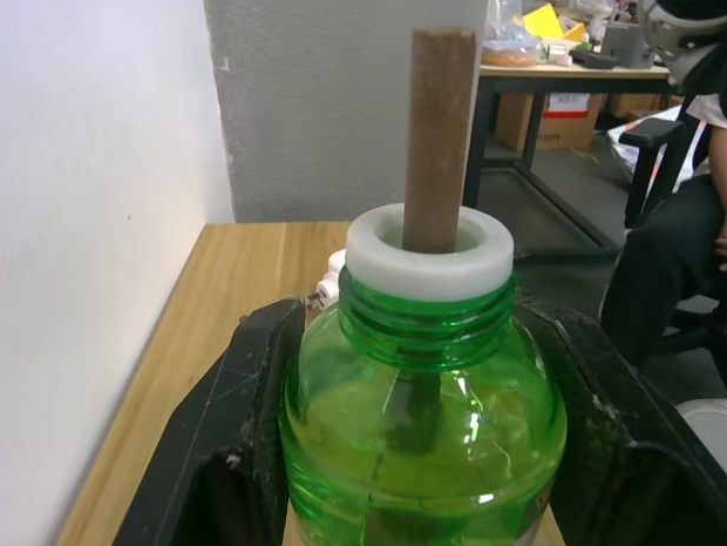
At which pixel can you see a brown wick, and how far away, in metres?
[441, 128], 0.059 metres

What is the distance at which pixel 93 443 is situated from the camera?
29.7cm

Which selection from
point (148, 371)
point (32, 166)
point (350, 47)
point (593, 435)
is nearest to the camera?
point (593, 435)

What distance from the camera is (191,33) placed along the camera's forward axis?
536mm

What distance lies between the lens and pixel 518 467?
64 mm

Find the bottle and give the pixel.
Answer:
(423, 446)

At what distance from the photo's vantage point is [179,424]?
0.199 ft

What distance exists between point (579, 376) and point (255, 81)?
0.635 metres

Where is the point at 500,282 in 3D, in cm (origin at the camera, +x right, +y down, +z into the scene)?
(1.8, 0.1, 6.3)

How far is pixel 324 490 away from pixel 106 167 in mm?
340

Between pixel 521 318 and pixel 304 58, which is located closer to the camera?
pixel 521 318

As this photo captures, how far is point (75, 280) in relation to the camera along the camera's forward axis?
287mm

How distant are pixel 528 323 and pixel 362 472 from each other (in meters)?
0.037

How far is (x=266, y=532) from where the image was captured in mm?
63

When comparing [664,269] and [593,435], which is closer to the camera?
[593,435]

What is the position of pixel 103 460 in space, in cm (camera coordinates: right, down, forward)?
(-15.5, 11.2, 27.7)

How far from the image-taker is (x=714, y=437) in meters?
0.285

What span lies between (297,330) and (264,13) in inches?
23.68

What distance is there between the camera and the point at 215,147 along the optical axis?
0.625 metres
